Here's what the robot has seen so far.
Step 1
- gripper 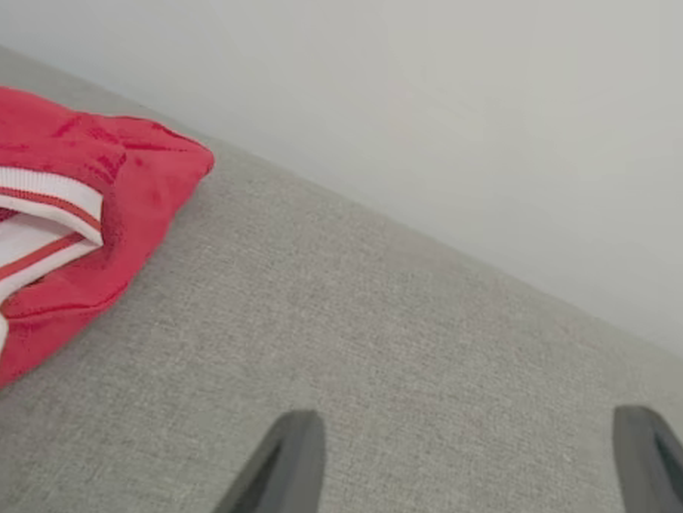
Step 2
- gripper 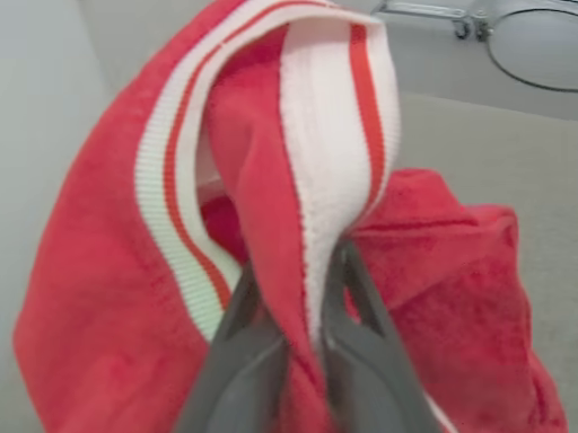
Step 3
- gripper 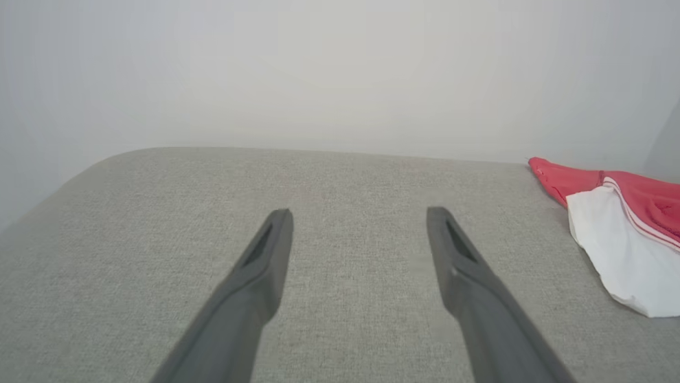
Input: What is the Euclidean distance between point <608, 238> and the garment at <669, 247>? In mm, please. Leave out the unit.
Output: 65
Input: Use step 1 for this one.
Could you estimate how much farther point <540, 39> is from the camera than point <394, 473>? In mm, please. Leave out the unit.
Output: 250
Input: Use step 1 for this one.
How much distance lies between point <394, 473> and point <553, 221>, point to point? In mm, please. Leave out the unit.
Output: 367
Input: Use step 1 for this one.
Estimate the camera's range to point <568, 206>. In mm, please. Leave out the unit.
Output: 571
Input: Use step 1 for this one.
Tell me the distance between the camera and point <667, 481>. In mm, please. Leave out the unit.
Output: 77
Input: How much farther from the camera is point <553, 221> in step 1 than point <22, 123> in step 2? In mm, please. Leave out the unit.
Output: 165
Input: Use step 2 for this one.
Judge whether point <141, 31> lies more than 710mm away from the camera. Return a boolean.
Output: False
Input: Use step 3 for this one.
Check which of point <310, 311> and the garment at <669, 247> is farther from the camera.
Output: garment at <669, 247>
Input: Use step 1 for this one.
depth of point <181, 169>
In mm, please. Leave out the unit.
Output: 358
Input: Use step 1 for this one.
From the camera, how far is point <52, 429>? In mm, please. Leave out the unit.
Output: 242
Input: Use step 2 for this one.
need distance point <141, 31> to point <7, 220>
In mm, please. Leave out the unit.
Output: 197
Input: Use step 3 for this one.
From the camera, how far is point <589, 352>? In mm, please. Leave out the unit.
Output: 225
